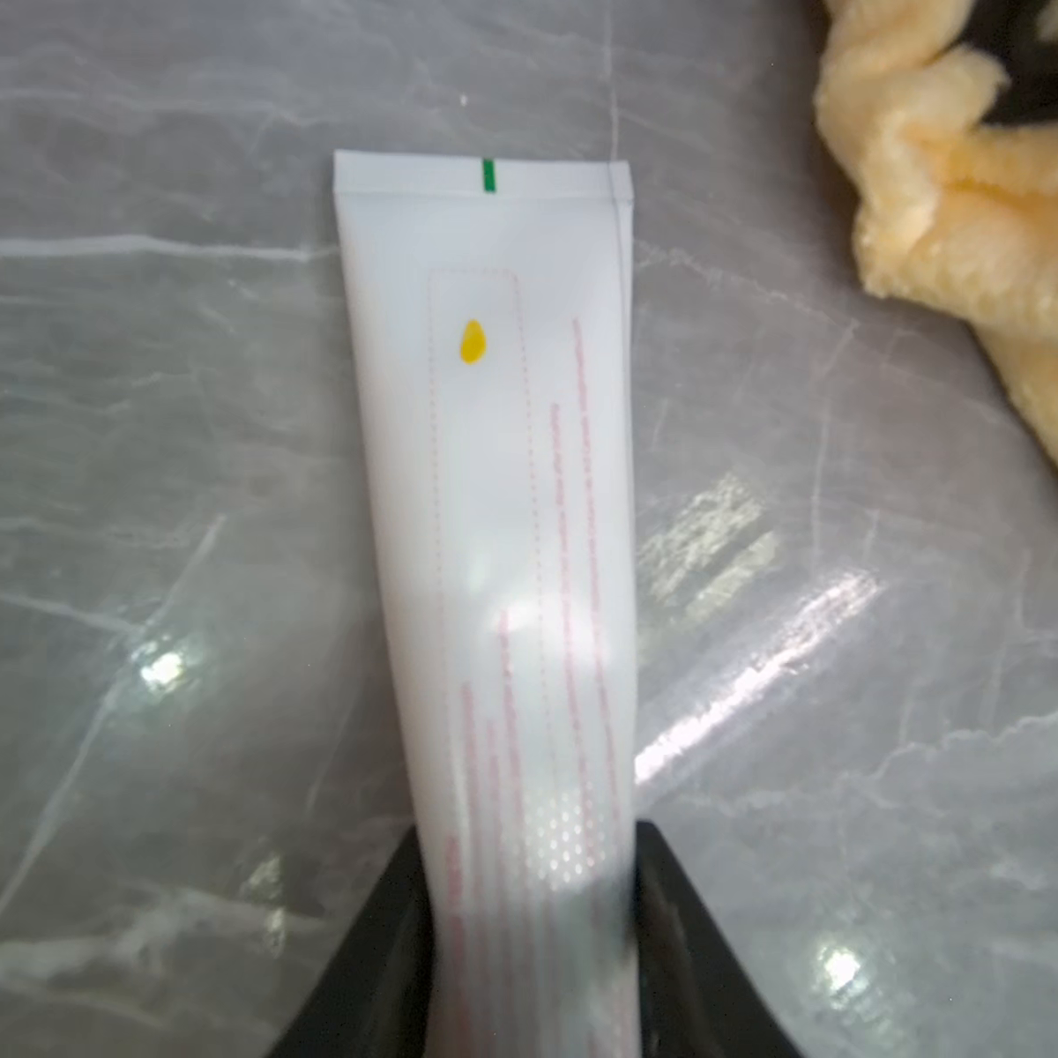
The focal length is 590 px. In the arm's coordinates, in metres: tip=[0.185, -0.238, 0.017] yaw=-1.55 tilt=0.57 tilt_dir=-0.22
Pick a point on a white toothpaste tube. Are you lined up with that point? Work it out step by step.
White toothpaste tube: pixel (495, 513)
Spot straight below the gripper: (542, 855)
Offset right in the image ≈ -0.009 m
Offset up in the image ≈ 0.051 m
Image right, in the arm's axes = (cos(yaw), sin(yaw)) = (cos(-1.55), sin(-1.55)) = (0.021, -1.000)
Image up, in the arm's axes = (-sin(yaw), cos(yaw)) = (1.000, 0.021)
Move = offset right × image right + offset up × image up = -0.009 × (0.021, -1.000) + 0.051 × (1.000, 0.021) = (0.051, 0.010) m
Target = tip + move = (0.185, -0.238) + (0.051, 0.010) = (0.236, -0.228) m
Length of the move = √(0.051² + 0.010²) = 0.052 m
Lined up (within 0.02 m)? 0.052 ≥ 0.02, so no
